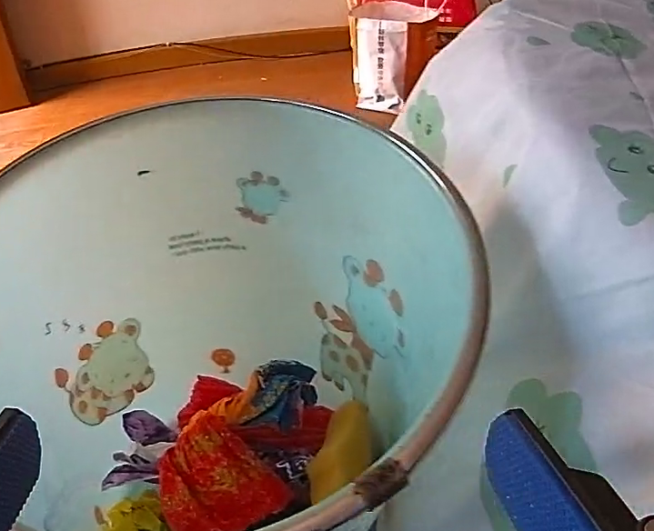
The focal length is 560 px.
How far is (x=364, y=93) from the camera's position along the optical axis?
1.389 m

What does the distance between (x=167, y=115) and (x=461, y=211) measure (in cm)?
15.5

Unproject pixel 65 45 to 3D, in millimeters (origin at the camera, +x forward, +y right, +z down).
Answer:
(1535, -811, -698)

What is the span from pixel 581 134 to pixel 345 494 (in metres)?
0.172

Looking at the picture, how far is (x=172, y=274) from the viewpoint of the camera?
31.8 cm

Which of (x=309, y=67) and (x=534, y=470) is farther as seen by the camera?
(x=309, y=67)

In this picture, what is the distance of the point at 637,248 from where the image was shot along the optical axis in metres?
0.171

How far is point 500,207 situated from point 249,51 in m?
1.559

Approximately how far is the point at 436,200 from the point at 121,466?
0.242 metres

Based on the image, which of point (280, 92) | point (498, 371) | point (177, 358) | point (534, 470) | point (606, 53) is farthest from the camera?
point (280, 92)

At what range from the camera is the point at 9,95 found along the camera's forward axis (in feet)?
4.891

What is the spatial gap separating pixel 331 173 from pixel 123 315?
0.491ft

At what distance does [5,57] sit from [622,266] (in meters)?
1.742

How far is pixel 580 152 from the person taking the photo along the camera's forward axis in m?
0.204

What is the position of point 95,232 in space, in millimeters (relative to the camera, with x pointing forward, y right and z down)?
(276, -121, -17)

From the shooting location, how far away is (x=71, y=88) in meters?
1.593

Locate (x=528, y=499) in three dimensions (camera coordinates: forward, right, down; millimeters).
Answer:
(93, 38, 43)

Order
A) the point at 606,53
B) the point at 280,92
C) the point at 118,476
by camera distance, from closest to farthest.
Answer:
1. the point at 606,53
2. the point at 118,476
3. the point at 280,92

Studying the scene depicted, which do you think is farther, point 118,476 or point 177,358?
point 177,358

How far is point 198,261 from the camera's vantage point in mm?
317

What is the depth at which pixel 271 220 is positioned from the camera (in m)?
0.300

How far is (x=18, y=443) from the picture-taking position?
9.0 cm

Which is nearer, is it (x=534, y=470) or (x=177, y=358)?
(x=534, y=470)
